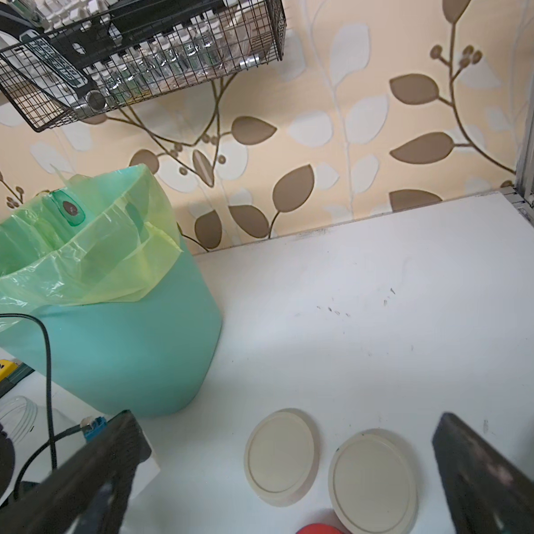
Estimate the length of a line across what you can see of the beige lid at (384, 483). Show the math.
Real span: about 8.0 cm
Opposite edges: (329, 483), (415, 483)
Span in the image = 415 - 329 = 86 px
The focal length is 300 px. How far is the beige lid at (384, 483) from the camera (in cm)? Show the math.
Distance = focal length * real span / span in the image = 300 * 8.0 / 86 = 27.9 cm
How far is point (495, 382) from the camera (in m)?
0.33
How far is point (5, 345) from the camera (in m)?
0.28
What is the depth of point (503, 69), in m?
0.47
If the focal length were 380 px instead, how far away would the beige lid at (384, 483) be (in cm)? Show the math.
Distance = focal length * real span / span in the image = 380 * 8.0 / 86 = 35.3 cm
